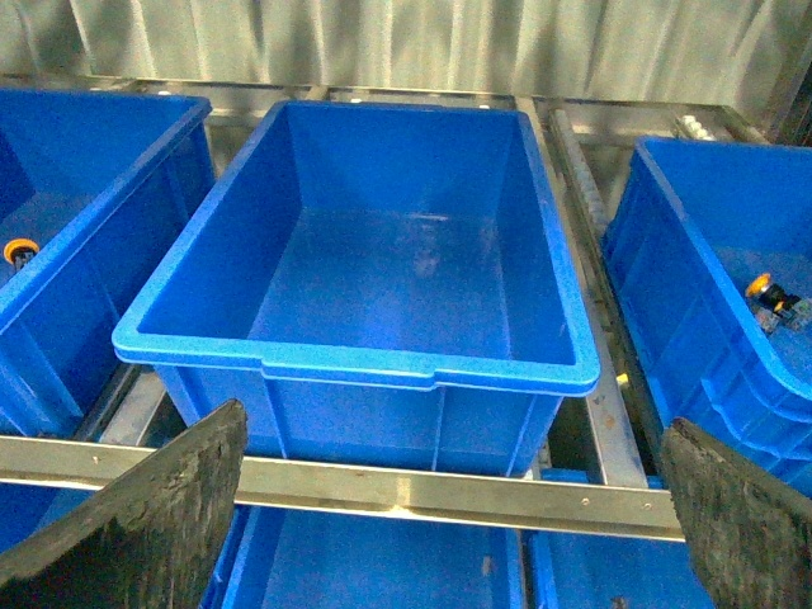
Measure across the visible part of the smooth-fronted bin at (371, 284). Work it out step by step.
Real span ≈ 33.9 cm
Edge pixels: (159, 270), (580, 298)
Apparent span = √((580 - 159)² + (298 - 270)²) = 422 px
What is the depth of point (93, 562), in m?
0.062
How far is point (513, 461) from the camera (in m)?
0.432
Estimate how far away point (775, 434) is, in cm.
37.7
